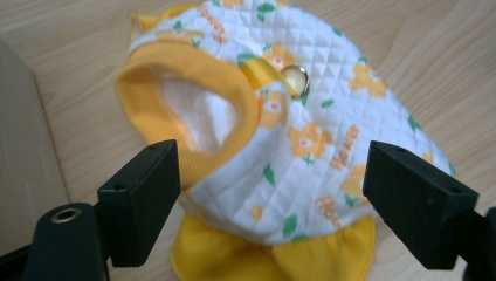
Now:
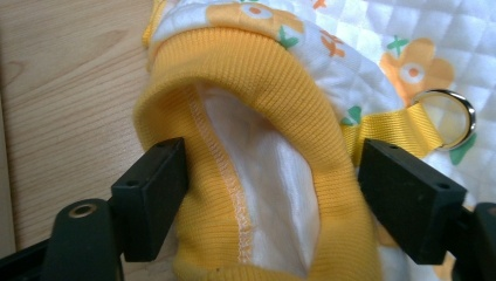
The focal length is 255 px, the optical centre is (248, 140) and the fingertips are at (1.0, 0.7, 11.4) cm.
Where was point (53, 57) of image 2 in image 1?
[70, 87]
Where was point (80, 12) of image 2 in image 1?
[84, 59]
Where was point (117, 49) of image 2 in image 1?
[110, 76]
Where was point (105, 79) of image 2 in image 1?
[105, 93]
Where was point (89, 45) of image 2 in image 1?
[92, 77]
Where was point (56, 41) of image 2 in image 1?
[71, 78]
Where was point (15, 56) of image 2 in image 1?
[47, 90]
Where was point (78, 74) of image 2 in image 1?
[87, 93]
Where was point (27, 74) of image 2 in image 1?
[55, 98]
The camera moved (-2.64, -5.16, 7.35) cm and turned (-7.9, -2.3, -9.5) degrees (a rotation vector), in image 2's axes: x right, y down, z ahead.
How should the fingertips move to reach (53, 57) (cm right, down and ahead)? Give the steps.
In image 1: (70, 87)
Lens distortion: small
With the camera's turn undone = (70, 87) rotated by (7.9, 2.3, 9.5) degrees = (91, 22)
Parallax in x = 91 - 53 = 38 px
Pixels from centre = 91 - 248 = -157 px
Depth = (focal length * move right - pixels from centre * move ahead) / parallax = (255 * (-2.64) - (-157) * 7.35) / 38 = (-673.2 - (-1153.95)) / 38 = 480.75 / 38 = 12.7 cm
Right of the camera ≈ -9.9 cm
Down from the camera ≈ -4.1 cm
Offset = (right, down, depth) - fingertips = (-9.9, -4.1, 12.7) - (1.0, 0.7, 11.4) = (-10.9, -4.8, 1.3) cm
Between the fingers? no
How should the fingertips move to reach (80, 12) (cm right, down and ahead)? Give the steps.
In image 1: (84, 59)
Lens distortion: small
With the camera's turn undone = (84, 59) rotated by (7.9, 2.3, 9.5) degrees = (107, -6)
Parallax in x = 107 - 80 = 27 px
Pixels from centre = 107 - 248 = -141 px
Depth = (focal length * move right - pixels from centre * move ahead) / parallax = (255 * (-2.64) - (-141) * 7.35) / 27 = (-673.2 - (-1036.35)) / 27 = 363.15 / 27 = 13.4 cm
Right of the camera ≈ -9.0 cm
Down from the camera ≈ -6.8 cm
Offset = (right, down, depth) - fingertips = (-9.0, -6.8, 13.4) - (1.0, 0.7, 11.4) = (-10.0, -7.5, 2.0) cm
Between the fingers? no
